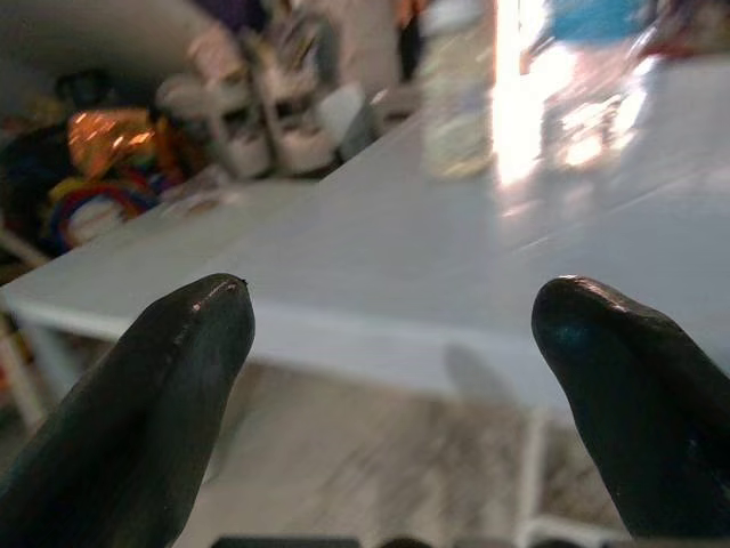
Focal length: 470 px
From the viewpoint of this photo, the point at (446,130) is 15.0 inches away.
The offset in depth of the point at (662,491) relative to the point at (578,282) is -1.0 inches.
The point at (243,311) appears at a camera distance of 3.9 inches.
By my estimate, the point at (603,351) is 3.1 inches from the camera.
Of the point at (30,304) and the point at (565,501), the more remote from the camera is the point at (30,304).
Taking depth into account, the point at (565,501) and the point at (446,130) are 28.4 inches apart.
